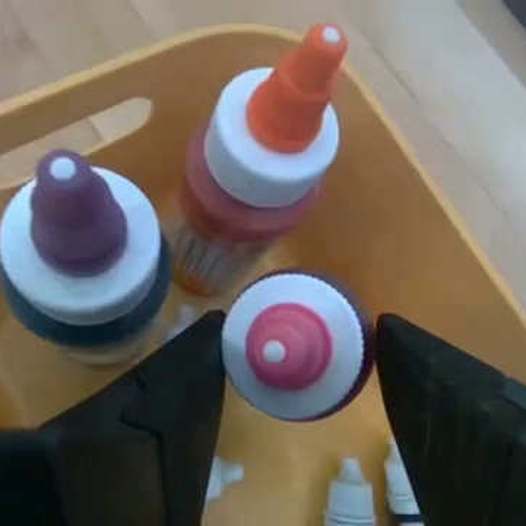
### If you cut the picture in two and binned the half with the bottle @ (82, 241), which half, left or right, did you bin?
Left

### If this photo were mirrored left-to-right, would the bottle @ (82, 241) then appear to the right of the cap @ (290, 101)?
Yes

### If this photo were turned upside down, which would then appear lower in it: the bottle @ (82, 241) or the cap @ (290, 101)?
The cap

